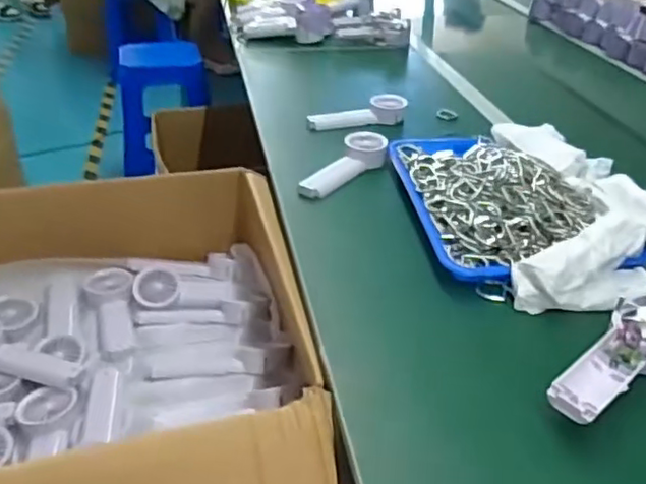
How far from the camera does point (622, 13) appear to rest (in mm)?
1487

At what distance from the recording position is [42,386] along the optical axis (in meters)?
0.788

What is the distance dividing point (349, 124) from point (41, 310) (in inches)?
21.32

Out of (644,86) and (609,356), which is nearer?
(609,356)

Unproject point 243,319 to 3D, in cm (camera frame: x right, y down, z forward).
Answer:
(-10.5, 10.5, 86.0)

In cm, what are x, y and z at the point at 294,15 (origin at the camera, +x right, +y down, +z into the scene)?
(-6.4, -52.5, 144.7)

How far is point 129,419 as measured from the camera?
72.9 cm

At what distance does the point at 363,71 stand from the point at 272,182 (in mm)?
686

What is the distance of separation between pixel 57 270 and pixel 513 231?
0.642 meters

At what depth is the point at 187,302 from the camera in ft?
2.991

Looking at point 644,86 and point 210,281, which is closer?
point 210,281

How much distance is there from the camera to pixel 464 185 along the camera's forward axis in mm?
772

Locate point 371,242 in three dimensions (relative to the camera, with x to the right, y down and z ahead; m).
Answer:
(0.062, 0.000, 0.776)

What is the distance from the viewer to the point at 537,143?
0.866m

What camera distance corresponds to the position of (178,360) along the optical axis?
0.823 metres

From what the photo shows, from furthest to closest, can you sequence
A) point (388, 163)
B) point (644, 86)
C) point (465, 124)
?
point (644, 86) > point (465, 124) > point (388, 163)

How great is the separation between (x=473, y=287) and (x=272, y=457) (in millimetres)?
283

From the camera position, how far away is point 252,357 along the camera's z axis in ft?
2.609

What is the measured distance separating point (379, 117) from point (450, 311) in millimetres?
511

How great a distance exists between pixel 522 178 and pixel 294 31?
0.831m

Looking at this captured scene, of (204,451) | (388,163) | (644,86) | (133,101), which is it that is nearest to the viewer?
(204,451)

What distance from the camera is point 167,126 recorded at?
1951 millimetres

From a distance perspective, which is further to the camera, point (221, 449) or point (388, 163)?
point (388, 163)
